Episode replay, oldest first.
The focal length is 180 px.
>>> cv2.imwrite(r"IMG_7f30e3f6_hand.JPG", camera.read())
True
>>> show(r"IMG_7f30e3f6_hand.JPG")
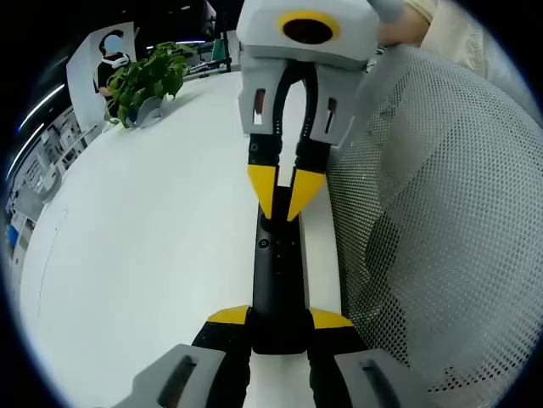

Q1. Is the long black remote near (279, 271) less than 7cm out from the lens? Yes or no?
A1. no

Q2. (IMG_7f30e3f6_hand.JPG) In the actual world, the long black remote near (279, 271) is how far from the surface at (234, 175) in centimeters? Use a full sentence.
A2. Between the long black remote near (279, 271) and the surface at (234, 175), the distance is 13.6cm.

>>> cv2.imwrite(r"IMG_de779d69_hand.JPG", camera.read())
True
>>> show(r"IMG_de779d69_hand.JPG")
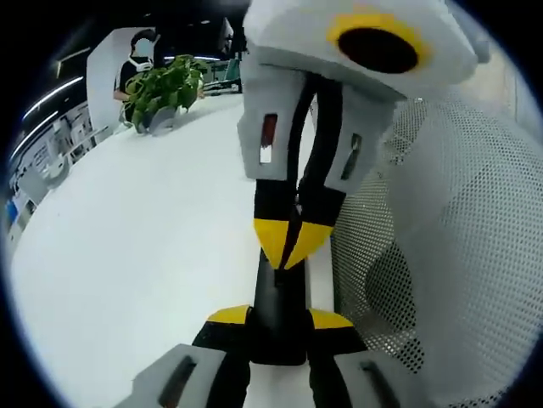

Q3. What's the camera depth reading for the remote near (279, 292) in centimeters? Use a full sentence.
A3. The estimated depth of the remote near (279, 292) from the camera is 11.9cm.

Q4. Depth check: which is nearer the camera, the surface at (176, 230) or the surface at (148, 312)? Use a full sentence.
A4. Between the surface at (176, 230) and the surface at (148, 312), the one closer to the camera is the surface at (148, 312).

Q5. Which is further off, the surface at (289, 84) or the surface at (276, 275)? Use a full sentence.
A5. As for the surface at (289, 84) and the surface at (276, 275), the farther away is the surface at (276, 275).

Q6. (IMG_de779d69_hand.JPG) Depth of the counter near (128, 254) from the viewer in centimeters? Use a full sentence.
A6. The camera sees the counter near (128, 254) at a depth of 13.9cm.

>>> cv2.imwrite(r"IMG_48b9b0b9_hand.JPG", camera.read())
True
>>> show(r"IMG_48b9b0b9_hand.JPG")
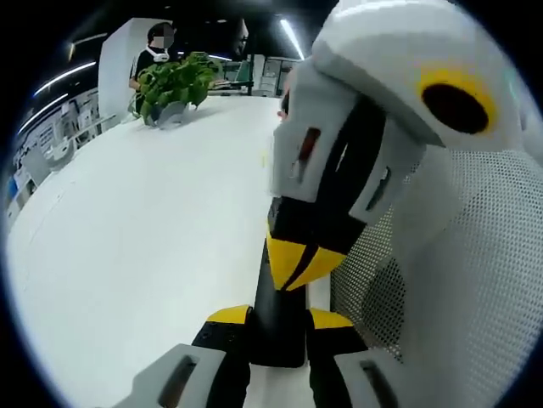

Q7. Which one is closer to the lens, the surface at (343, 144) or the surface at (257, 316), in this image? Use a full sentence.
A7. Of the surface at (343, 144) and the surface at (257, 316), the shallower in depth is the surface at (343, 144).

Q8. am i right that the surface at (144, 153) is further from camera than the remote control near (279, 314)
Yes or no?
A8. yes

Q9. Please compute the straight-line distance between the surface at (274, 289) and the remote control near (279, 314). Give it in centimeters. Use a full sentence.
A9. From the surface at (274, 289) to the remote control near (279, 314) it is 2.0cm.

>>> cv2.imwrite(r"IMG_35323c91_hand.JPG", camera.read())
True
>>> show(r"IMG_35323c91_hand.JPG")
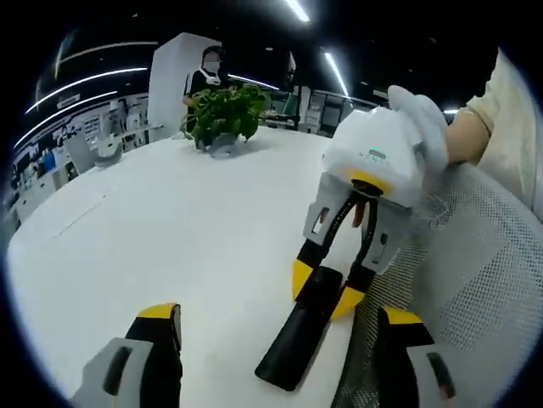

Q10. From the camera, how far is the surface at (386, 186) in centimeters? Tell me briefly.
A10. The surface at (386, 186) sits 8.7cm from the camera.

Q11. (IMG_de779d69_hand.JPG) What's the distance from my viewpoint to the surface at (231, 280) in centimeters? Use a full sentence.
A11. From where the picture was taken, the surface at (231, 280) is about 13.8cm away.

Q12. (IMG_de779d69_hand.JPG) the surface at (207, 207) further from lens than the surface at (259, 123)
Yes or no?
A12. yes

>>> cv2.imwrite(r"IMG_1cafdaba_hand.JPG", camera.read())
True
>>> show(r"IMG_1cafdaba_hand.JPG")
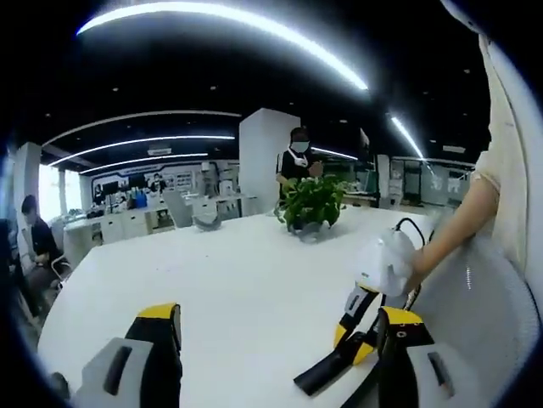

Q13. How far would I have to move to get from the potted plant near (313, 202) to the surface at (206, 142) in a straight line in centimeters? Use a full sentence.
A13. The distance separating the potted plant near (313, 202) and the surface at (206, 142) is roughly 448.7cm.

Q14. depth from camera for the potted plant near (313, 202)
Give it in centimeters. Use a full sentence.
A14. As far as I can tell, the potted plant near (313, 202) is 82.5cm from the camera.

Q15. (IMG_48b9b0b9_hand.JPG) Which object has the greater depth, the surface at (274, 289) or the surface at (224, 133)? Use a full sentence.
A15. Comparing the surface at (224, 133) and the surface at (274, 289), the more distant object is the surface at (224, 133).

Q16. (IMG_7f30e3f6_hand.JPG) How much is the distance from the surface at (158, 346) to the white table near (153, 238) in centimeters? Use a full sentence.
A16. As the crow flies, the surface at (158, 346) to the white table near (153, 238) is 11.2cm.

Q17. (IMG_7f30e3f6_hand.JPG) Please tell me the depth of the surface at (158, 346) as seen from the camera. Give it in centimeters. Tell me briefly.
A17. The depth of the surface at (158, 346) is 9.4cm.

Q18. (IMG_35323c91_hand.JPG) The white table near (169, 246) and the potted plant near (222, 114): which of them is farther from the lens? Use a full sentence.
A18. Between the potted plant near (222, 114) and the white table near (169, 246), the one that lies farther from the camera is the potted plant.

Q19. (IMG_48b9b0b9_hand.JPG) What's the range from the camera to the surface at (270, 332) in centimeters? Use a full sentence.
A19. The camera sees the surface at (270, 332) at a depth of 9.5cm.

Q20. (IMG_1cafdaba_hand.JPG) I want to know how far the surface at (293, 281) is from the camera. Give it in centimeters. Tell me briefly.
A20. From the lens, the surface at (293, 281) is about 46.0cm away.

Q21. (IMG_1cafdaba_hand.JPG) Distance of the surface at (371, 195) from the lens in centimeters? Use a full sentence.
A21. The picture puts the surface at (371, 195) at a depth of 176.7cm.

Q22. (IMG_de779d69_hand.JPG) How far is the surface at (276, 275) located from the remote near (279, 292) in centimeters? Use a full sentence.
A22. From the surface at (276, 275) to the remote near (279, 292) it is 1.7cm.

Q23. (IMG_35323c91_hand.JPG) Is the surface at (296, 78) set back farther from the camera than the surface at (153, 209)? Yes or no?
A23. yes

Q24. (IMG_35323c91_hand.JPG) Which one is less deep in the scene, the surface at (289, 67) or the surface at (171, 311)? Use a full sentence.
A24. Out of the surface at (289, 67) and the surface at (171, 311), closest to the camera is the surface at (171, 311).

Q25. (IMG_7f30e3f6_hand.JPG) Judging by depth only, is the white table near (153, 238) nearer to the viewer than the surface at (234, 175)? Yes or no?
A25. yes

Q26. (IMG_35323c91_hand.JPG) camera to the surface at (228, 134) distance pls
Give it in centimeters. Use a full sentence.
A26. The distance between the lens and the surface at (228, 134) is 53.9cm.

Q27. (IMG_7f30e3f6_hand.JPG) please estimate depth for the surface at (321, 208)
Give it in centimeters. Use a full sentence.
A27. The distance between the lens and the surface at (321, 208) is 18.0cm.

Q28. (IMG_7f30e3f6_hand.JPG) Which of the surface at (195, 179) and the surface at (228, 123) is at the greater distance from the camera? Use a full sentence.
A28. Of the surface at (195, 179) and the surface at (228, 123), the one farther from the camera is the surface at (228, 123).

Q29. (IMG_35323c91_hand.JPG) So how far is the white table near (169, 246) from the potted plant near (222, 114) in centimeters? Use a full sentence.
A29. Going straight from the white table near (169, 246) to the potted plant near (222, 114) covers 56.6cm.

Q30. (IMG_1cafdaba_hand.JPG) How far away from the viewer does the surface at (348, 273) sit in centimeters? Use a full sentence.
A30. The distance from the camera to the surface at (348, 273) is 48.0cm.

